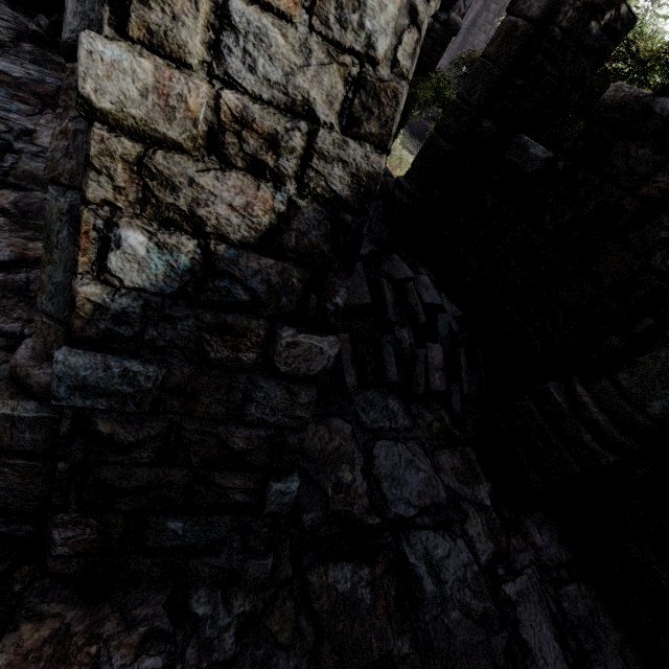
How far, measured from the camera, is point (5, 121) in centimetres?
453

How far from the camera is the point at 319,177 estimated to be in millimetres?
1658

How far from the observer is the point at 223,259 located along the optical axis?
1658 millimetres

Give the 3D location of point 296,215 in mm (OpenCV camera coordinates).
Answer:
(-192, -597, 1685)

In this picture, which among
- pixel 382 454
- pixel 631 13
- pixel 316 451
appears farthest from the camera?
pixel 631 13

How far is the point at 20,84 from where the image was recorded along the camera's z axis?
5285 mm

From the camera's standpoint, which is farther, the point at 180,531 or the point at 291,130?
the point at 180,531

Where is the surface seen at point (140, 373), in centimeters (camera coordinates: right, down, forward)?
(-98, 20, 169)

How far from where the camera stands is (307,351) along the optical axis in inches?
74.5

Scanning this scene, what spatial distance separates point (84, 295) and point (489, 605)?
4059 mm

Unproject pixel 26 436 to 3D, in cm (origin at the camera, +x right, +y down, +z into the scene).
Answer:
(-167, 55, 181)

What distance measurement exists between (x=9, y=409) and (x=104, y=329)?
735mm

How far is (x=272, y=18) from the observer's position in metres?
1.42

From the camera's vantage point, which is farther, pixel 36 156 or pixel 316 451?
pixel 36 156

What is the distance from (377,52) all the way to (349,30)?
15cm

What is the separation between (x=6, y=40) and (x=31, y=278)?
20.6ft

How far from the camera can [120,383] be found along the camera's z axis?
1.68 metres

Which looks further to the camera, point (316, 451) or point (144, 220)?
point (316, 451)

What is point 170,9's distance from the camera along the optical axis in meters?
1.33

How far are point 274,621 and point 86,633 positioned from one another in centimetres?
110

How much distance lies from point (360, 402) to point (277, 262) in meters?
2.68

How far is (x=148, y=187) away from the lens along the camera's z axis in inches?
58.6

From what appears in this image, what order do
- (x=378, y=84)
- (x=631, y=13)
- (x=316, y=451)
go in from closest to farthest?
(x=378, y=84) < (x=316, y=451) < (x=631, y=13)
